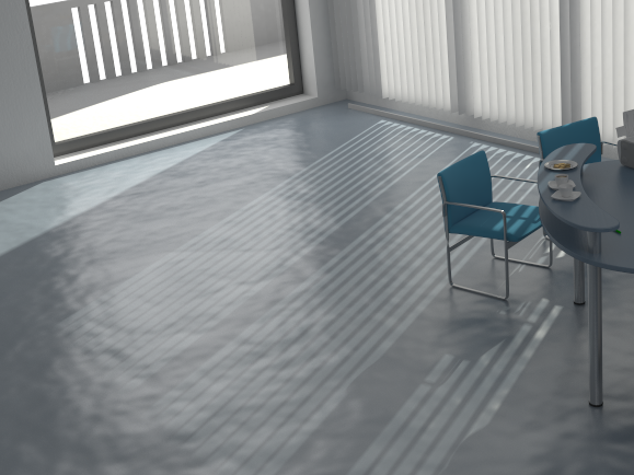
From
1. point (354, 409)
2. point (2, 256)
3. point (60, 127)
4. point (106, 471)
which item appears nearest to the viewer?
point (106, 471)

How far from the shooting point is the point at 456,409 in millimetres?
4665

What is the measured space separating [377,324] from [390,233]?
137 cm

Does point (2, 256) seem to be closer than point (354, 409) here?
No

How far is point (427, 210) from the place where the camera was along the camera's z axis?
23.5 ft

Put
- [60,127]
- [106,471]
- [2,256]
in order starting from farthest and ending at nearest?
[60,127]
[2,256]
[106,471]

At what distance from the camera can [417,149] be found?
8600 millimetres

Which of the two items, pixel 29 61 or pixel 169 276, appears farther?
pixel 29 61

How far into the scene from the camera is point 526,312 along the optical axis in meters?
5.53

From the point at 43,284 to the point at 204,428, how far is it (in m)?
2.33

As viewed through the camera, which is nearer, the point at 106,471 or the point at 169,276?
the point at 106,471

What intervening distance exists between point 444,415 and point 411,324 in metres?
0.95

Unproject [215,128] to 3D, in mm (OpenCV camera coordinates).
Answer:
(-1031, -1103, 9751)

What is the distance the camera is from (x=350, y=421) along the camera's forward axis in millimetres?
4641

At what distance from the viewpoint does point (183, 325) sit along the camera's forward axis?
226 inches

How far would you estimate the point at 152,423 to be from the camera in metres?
4.77

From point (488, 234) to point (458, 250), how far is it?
807 millimetres

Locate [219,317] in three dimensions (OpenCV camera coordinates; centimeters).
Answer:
(-58, 48, 579)

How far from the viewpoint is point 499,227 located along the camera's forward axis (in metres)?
5.65

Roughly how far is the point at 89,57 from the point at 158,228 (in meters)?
2.64

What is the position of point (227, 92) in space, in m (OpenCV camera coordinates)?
(-0.94, -1.53, 10.11)

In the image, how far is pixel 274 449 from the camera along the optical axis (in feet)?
14.7

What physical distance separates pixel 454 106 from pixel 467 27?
770mm
